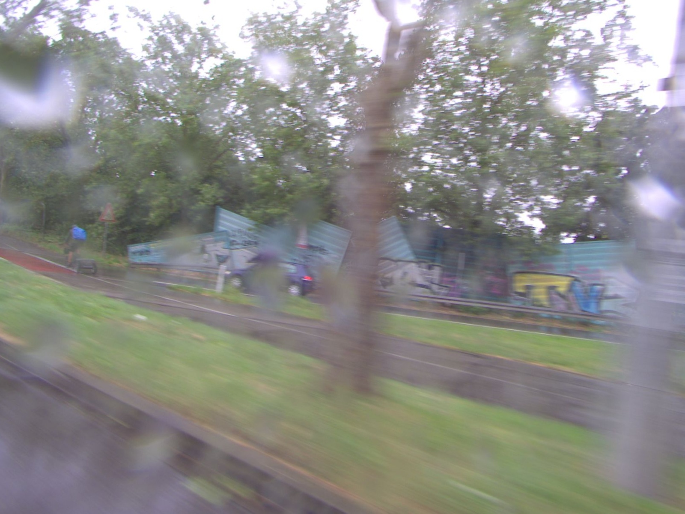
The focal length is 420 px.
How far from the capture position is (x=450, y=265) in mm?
22435

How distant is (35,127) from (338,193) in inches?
792

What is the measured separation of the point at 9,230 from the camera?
1414 inches

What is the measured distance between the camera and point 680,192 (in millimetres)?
2792

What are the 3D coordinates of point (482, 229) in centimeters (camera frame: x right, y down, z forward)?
(661, -123, 1956)

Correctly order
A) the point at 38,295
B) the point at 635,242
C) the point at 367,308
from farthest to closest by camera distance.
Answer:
the point at 38,295
the point at 367,308
the point at 635,242

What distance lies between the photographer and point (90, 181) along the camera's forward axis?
2973cm

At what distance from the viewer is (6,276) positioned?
1135cm

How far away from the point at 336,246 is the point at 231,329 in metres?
14.8

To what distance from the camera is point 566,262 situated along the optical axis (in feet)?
70.2

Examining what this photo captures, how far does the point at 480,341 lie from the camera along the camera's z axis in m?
10.7

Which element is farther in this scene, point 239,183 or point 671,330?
point 239,183

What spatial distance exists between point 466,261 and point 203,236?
48.0 ft

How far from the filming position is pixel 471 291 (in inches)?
875

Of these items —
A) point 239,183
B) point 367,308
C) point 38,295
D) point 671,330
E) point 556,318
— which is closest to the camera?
point 671,330

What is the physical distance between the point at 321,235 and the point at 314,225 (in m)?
0.67

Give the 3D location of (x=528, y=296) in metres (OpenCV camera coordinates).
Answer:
(9.84, 1.99, 21.65)

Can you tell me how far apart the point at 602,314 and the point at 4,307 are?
22.3 meters

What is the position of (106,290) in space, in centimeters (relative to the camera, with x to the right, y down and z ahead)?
(-680, 94, 1272)

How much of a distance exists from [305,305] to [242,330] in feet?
17.6

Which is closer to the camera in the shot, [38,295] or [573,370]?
[573,370]

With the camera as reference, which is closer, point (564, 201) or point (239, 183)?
point (564, 201)

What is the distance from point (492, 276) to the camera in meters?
22.1
